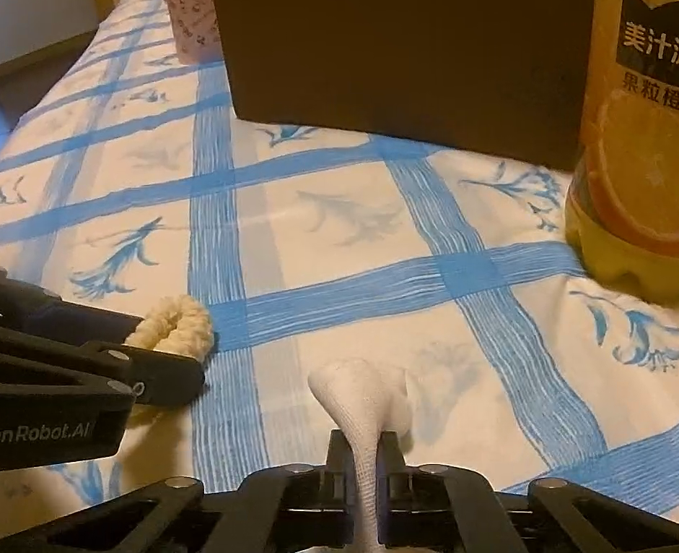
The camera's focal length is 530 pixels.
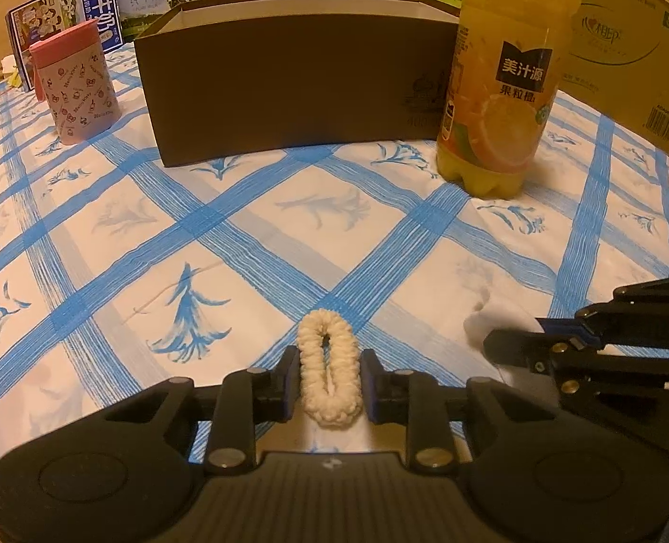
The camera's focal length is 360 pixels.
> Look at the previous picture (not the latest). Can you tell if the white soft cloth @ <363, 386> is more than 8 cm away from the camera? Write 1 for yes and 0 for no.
1
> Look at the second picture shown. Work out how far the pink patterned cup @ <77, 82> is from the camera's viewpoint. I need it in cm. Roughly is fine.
27 cm
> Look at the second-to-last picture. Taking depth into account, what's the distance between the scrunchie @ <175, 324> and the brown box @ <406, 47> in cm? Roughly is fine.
19 cm
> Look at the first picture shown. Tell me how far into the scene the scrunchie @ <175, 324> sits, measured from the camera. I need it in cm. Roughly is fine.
21 cm
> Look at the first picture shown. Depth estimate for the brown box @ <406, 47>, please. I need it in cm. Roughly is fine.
28 cm
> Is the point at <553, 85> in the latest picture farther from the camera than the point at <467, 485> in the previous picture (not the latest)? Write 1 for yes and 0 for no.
1
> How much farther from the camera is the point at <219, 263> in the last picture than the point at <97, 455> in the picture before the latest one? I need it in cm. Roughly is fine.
8 cm
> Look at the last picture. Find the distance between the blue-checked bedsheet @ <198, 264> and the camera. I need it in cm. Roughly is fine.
20 cm
